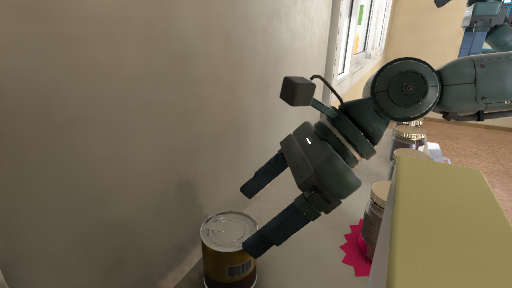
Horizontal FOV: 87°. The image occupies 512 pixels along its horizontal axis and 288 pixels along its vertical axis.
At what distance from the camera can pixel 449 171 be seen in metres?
0.171

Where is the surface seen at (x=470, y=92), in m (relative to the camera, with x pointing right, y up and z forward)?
(0.197, 0.047, 0.249)

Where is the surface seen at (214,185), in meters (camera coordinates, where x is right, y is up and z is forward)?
(-0.068, -0.068, 0.442)

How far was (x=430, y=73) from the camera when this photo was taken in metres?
0.249

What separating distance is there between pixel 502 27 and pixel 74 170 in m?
1.112

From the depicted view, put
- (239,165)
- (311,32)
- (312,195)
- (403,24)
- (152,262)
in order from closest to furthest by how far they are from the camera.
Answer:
(312,195) < (152,262) < (239,165) < (311,32) < (403,24)

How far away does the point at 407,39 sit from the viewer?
4576 mm

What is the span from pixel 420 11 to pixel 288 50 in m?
4.949

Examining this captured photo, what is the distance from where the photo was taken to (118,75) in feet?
0.834

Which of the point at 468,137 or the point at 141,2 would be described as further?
the point at 468,137

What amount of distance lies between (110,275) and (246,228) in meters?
0.155

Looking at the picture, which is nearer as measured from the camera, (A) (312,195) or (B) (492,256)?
(B) (492,256)

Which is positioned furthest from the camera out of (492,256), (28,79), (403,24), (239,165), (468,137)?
(403,24)

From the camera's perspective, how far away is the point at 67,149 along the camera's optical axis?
0.740ft

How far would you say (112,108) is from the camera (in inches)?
10.03

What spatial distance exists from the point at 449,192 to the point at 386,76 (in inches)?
5.63

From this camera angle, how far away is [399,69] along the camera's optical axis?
25.3 cm

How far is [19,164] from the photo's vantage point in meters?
0.197

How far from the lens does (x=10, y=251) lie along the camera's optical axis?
20.3 centimetres

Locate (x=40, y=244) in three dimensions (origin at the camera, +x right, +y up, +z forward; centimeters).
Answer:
(-17.5, -8.2, 22.0)

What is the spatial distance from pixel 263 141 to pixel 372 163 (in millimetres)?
299

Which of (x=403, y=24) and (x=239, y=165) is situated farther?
(x=403, y=24)

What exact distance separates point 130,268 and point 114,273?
0.070 feet
